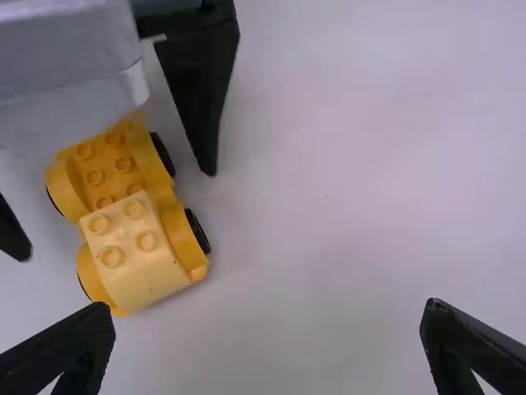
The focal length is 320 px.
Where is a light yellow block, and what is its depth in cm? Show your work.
Location: (137, 265)
Endpoints: (109, 205), (155, 300)
Size in pixels = √((155 − 109)² + (300 − 205)²) = 106 px
True size ≈ 4.9 cm
Distance = focal length × true size ÷ size in pixels = 320 × 4.9 ÷ 106 = 14.8 cm
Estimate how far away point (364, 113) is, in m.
0.206
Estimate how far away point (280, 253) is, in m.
0.183
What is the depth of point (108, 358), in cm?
9.3
